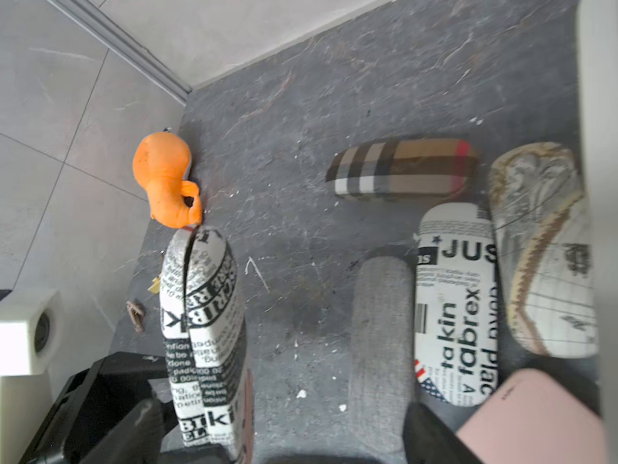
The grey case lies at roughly 11.6 inches from the camera.
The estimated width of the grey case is 2.2 inches.
